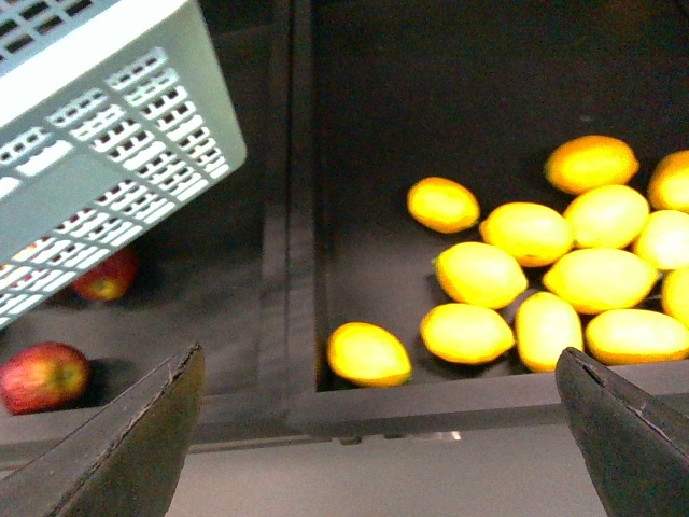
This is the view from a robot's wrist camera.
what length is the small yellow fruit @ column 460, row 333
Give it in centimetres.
About 8.5 cm.
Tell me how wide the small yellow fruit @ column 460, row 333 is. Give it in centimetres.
About 5.4 cm.
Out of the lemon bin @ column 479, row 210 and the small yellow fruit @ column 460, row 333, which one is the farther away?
The lemon bin.
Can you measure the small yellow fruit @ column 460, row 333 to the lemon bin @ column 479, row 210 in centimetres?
About 16.6 cm.
